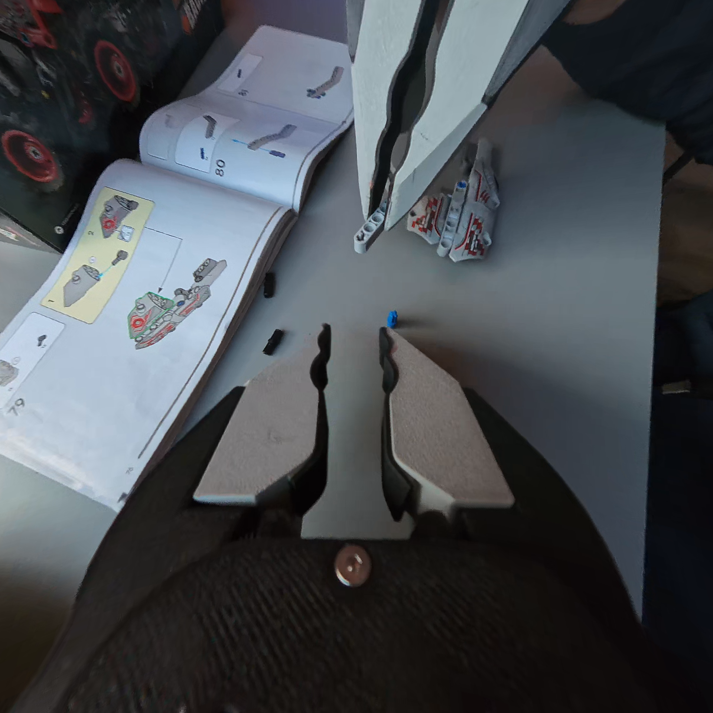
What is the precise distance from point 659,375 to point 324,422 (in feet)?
0.78

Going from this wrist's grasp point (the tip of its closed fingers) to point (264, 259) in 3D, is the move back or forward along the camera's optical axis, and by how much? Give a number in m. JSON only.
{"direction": "forward", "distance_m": 0.034}

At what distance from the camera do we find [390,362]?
0.11 metres

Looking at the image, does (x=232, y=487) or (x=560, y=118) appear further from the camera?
(x=560, y=118)

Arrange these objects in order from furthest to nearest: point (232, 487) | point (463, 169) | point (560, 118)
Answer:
1. point (560, 118)
2. point (463, 169)
3. point (232, 487)

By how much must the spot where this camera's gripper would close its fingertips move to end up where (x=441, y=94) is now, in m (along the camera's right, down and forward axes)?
(0.035, -0.091, -0.031)

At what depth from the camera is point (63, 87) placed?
172mm

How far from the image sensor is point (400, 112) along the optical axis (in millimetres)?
140

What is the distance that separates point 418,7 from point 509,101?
17.9 centimetres

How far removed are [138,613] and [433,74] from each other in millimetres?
182

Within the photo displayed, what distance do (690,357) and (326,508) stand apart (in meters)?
0.24

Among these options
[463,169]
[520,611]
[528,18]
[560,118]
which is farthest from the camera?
[560,118]

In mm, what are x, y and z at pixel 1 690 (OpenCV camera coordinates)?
(-150, 141, 126)

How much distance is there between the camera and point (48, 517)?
0.485 ft

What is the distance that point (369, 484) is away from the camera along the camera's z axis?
0.15 m

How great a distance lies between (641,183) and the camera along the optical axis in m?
0.21

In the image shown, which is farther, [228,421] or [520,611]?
[228,421]

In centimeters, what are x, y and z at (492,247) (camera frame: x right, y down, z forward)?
(9.0, -7.2, 19.7)

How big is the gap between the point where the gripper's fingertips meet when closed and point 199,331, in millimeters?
92

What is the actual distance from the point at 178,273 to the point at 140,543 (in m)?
0.17

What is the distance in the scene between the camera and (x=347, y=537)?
0.14 metres

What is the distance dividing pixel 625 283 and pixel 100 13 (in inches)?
14.21

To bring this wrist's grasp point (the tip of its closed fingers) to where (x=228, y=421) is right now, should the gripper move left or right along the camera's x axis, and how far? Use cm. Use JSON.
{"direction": "left", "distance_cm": 3.5}

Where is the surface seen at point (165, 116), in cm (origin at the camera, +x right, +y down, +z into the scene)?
(-13.6, -17.1, 21.3)

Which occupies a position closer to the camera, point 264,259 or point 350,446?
point 350,446

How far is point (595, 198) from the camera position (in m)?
0.21

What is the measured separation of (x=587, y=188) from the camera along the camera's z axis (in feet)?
0.70
